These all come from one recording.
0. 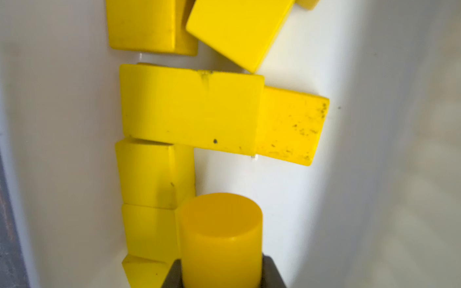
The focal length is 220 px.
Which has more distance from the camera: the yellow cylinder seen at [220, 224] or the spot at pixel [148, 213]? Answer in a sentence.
Between the spot at pixel [148, 213] and the yellow cylinder seen at [220, 224], the greater distance from the camera belongs to the spot at pixel [148, 213].
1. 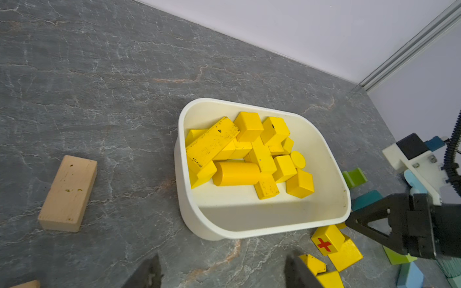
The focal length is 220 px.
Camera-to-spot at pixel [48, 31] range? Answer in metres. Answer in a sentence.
From the lens, the spot at pixel [48, 31] is about 0.298 m away.
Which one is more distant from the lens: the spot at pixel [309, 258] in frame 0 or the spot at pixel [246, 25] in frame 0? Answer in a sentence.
Between the spot at pixel [309, 258] in frame 0 and the spot at pixel [246, 25] in frame 0, the one lying at greater depth is the spot at pixel [309, 258] in frame 0.
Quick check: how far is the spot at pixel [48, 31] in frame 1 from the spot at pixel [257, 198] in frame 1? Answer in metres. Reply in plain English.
Straight-line distance, the spot at pixel [48, 31] in frame 1 to the spot at pixel [257, 198] in frame 1: 0.372 m.
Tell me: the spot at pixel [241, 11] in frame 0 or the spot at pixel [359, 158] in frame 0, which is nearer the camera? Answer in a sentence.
Checking the spot at pixel [241, 11] in frame 0 against the spot at pixel [359, 158] in frame 0, the one with less depth is the spot at pixel [241, 11] in frame 0.
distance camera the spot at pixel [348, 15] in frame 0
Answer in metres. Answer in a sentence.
From the lens, the spot at pixel [348, 15] in frame 0 is about 0.097 m away.
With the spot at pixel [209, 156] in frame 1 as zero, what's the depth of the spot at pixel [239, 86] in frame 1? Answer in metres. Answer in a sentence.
The difference in camera distance, the spot at pixel [239, 86] in frame 1 minus the spot at pixel [209, 156] in frame 1, is 0.188 m.
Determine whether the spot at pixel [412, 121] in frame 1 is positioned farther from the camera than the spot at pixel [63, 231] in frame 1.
yep
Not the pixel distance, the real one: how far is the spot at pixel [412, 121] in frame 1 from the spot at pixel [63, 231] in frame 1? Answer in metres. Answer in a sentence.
Going straight from the spot at pixel [412, 121] in frame 1 to the spot at pixel [63, 231] in frame 1 covers 0.859 m.
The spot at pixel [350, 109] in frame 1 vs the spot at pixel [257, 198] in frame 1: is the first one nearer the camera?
nope
